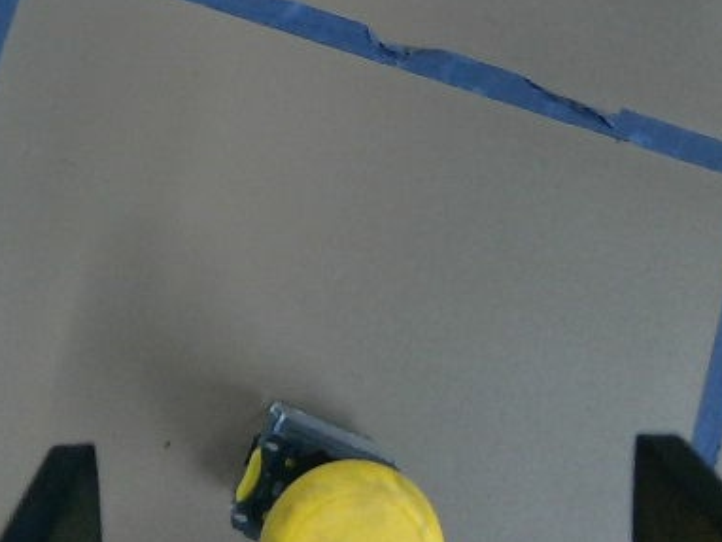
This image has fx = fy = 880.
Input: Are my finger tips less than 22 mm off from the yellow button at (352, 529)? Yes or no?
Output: No.
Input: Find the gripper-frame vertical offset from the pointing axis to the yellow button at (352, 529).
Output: Down 26 mm.
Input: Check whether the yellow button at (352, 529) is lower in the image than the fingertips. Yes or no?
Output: Yes.
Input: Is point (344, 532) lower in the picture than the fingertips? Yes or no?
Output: Yes.
